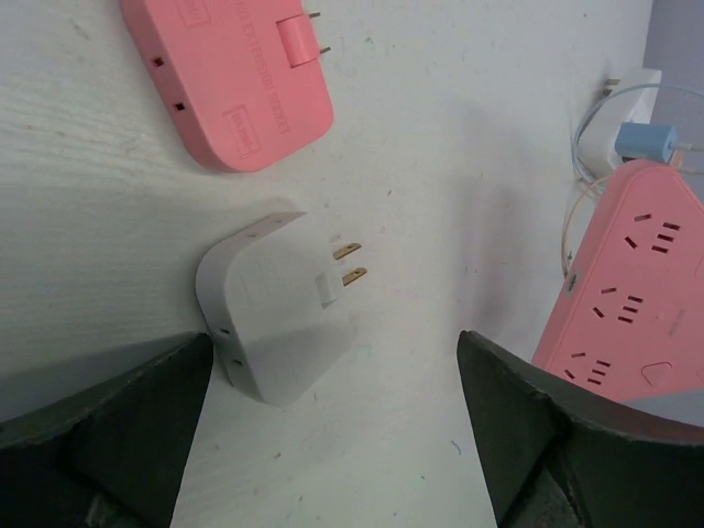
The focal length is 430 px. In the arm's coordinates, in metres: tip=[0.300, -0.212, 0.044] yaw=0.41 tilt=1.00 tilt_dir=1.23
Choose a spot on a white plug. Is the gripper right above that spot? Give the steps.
White plug: pixel (270, 283)
Where the gripper would land: (299, 326)
Offset right in the picture ≈ -0.014 m
Offset up in the picture ≈ 0.019 m
Picture right, in the arm's axes = (cos(yaw), sin(yaw)) = (cos(0.41), sin(0.41)) = (0.917, 0.399)
Picture up, in the arm's axes = (-sin(yaw), cos(yaw)) = (-0.399, 0.917)
Move = offset right · picture right + offset up · picture up = -0.014 · (0.917, 0.399) + 0.019 · (-0.399, 0.917) = (-0.020, 0.012) m
New position = tip + move = (0.300, -0.212) + (-0.020, 0.012) = (0.280, -0.200) m
Length of the move = √((-0.020)² + 0.012²) = 0.023 m
Lined up (within 0.02 m)? 0.023 ≥ 0.02, so no
